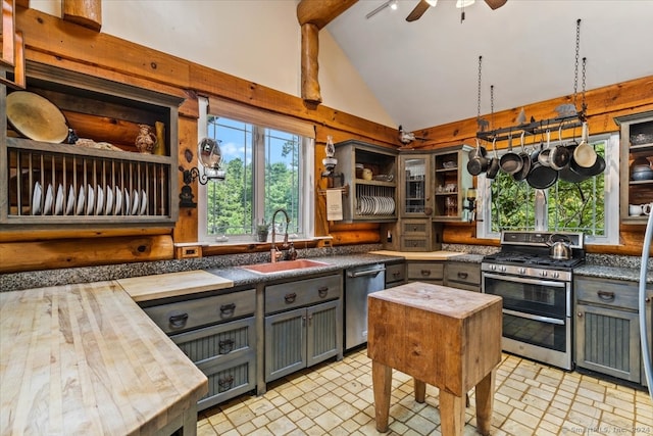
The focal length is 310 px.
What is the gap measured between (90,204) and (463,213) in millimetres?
3520

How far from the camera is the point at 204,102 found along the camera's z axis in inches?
104

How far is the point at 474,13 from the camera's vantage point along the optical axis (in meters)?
2.88

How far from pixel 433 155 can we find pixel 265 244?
7.53 feet

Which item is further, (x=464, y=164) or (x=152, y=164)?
(x=464, y=164)

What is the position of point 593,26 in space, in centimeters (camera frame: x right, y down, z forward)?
(223, -160, 262)

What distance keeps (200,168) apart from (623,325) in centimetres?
360

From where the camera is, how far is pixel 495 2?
2.21 m

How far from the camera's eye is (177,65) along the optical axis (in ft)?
8.25

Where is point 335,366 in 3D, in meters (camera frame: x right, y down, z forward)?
(0.08, 1.32, 2.81)

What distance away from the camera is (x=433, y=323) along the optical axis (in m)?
1.67

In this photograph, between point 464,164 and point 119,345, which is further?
point 464,164

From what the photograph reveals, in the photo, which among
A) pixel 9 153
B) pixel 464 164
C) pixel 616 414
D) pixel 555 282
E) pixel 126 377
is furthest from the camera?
pixel 464 164

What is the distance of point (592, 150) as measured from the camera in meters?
2.74

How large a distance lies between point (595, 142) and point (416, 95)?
191cm

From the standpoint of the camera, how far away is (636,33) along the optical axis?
2.57 m

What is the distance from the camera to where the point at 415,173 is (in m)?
3.92

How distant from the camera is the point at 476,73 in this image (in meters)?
3.39

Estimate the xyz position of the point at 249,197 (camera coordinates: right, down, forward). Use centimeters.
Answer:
(-75, -20, 304)

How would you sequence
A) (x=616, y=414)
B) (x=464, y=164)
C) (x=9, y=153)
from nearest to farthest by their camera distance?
1. (x=9, y=153)
2. (x=616, y=414)
3. (x=464, y=164)

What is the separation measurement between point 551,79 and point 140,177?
380cm

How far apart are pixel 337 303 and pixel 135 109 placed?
221 cm

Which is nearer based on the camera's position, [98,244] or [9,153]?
[9,153]
